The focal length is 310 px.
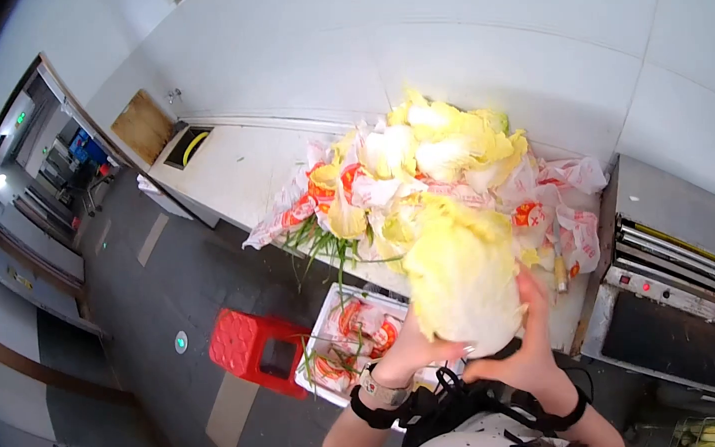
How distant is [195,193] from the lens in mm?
1314

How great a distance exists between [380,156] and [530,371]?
0.559 meters

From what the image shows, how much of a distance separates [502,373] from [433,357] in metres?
0.072

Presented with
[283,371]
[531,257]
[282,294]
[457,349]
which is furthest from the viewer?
[282,294]

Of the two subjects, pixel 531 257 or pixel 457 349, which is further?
pixel 531 257

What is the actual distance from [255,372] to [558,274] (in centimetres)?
123.8

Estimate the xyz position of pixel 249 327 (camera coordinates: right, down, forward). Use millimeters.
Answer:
(-491, 436, 1234)

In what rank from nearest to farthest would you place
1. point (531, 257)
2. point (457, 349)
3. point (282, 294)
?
1. point (457, 349)
2. point (531, 257)
3. point (282, 294)

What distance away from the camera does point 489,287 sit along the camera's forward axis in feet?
0.658

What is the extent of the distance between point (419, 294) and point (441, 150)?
1.599 feet

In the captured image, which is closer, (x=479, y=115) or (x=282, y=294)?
(x=479, y=115)

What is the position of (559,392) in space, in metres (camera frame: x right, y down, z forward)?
(0.206, 0.180, 0.236)

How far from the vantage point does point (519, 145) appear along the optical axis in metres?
0.605

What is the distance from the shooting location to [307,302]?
179.2cm

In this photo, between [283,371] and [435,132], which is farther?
[283,371]

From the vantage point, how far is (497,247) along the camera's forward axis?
206 mm

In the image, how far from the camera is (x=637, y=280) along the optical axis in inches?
15.35

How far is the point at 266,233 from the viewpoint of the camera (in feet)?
2.938

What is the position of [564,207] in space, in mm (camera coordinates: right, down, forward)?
(488, -48, 614)

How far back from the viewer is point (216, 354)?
1.272 meters

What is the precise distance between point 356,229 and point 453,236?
0.611m

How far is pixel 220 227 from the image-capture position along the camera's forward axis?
2.259 meters

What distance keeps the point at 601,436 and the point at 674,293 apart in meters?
0.377
